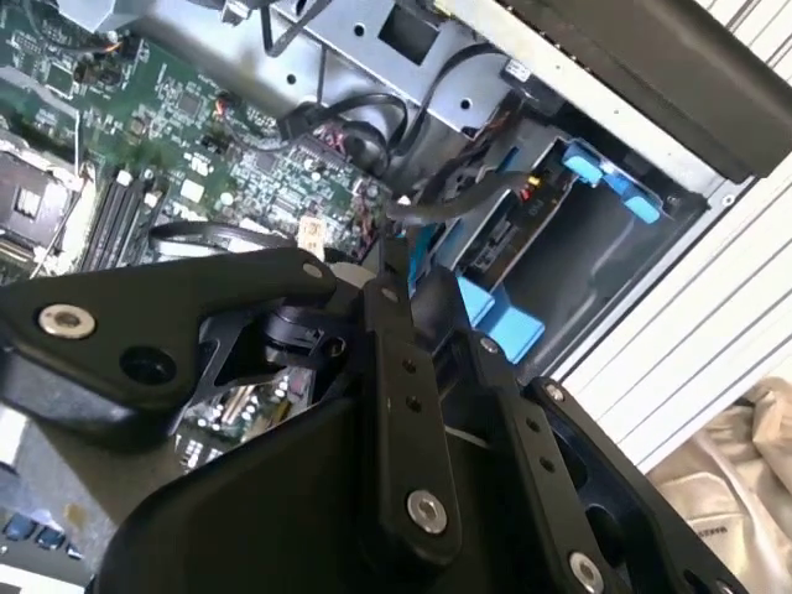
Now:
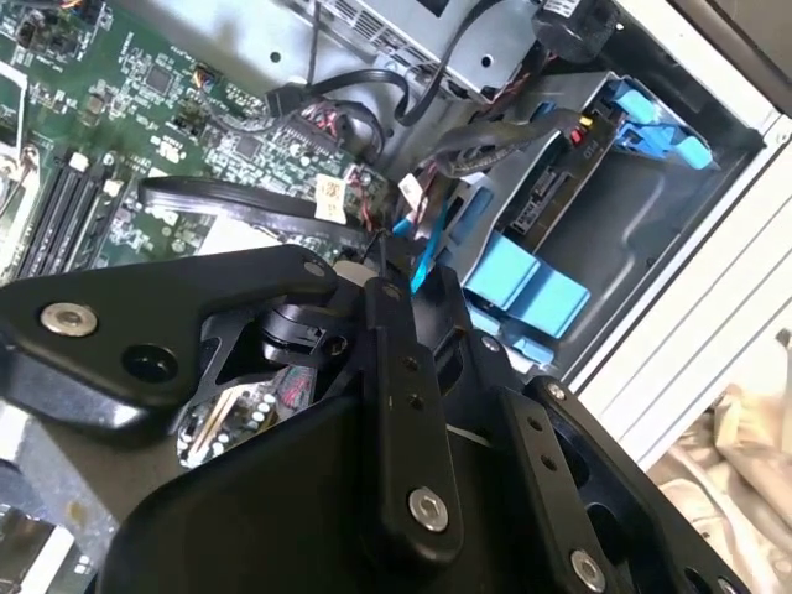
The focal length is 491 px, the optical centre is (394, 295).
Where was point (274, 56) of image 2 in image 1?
[290, 78]
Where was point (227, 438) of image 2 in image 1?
[254, 409]
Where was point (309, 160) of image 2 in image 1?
[321, 175]
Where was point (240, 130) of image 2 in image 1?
[258, 149]
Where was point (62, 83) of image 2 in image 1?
[110, 108]
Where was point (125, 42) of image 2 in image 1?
[160, 73]
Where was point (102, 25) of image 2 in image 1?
[141, 58]
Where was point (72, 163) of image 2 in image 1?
[119, 179]
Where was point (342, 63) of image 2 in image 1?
[352, 83]
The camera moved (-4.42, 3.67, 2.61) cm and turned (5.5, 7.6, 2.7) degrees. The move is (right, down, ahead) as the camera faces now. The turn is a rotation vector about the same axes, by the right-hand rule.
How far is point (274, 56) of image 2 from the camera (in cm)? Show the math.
Same point in image 1: (290, 78)
Lens distortion: small
With the camera's turn undone = (290, 78) rotated by (-5.5, -7.6, -2.7) degrees = (216, 132)
Disparity in y = 132 − 56 = 76 px
Pixels from centre = 132 − 295 = -163 px
Depth = (focal length × move down − pixels from centre × move ahead) / disparity = (491 × 3.67 − (-163) × 2.61) / 76 = (1801.97 − (-425.43)) / 76 = 2227.4 / 76 = 29.3 cm
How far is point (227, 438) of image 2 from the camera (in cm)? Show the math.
Same point in image 1: (254, 409)
Lens distortion: small
With the camera's turn undone = (254, 409) rotated by (-5.5, -7.6, -2.7) degrees = (182, 476)
Disparity in x = 182 − 227 = -45 px
Pixels from centre = 182 − 394 = -212 px
Depth = (focal length × move right − pixels from centre × move ahead) / disparity = (491 × (-4.42) − (-212) × 2.61) / (-45) = (-2170.22 − (-553.32)) / (-45) = -1616.9 / (-45) = 35.9 cm
